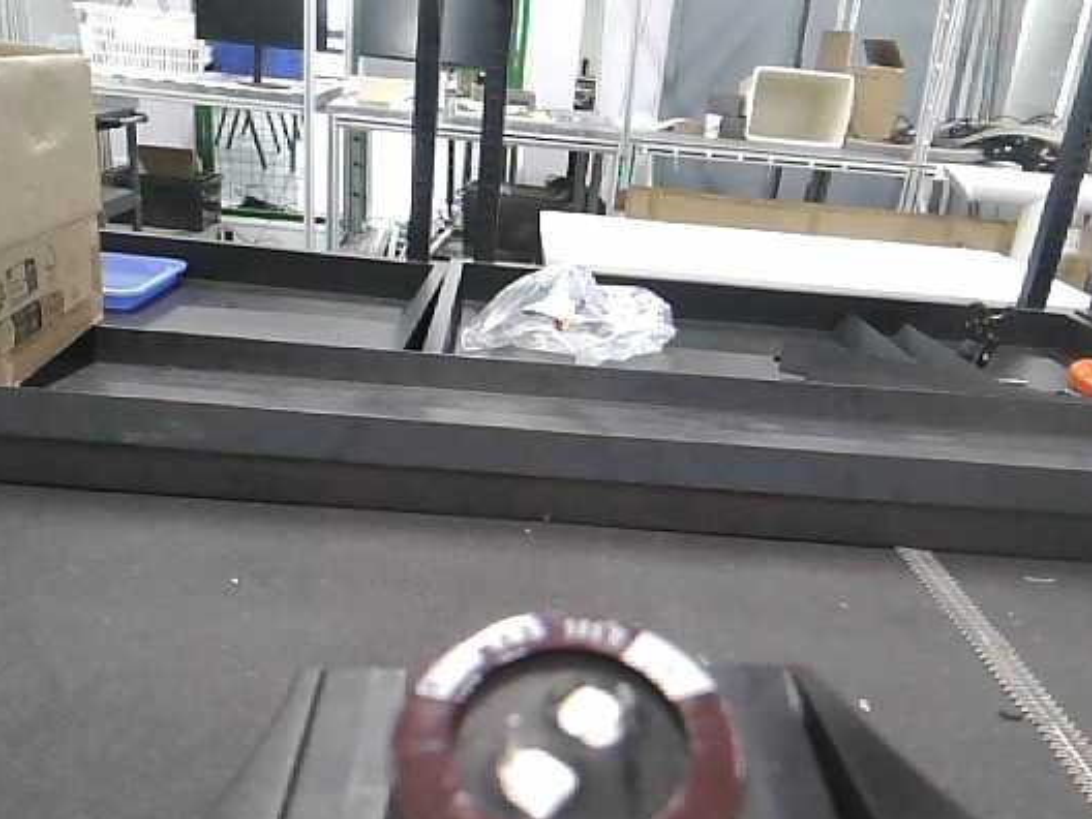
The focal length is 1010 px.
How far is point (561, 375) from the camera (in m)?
1.05
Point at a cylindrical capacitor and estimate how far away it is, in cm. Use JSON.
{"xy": [567, 755], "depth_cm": 8.7}
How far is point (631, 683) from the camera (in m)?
0.09
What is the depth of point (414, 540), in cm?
73.3
